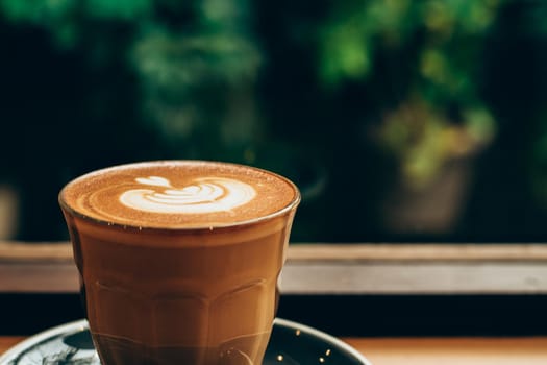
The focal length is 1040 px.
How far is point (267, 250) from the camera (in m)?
0.360
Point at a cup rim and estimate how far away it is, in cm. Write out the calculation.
Location: (178, 228)
Edge pixels: (57, 197), (299, 199)
Size in the image = √((299 - 57)² + (199 - 197)²) = 242 px
Physical size ≈ 8.5 cm
Distance = focal length × physical size / size in the image = 1040 × 8.5 / 242 = 36.5 cm
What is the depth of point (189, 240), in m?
0.338
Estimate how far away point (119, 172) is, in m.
0.398
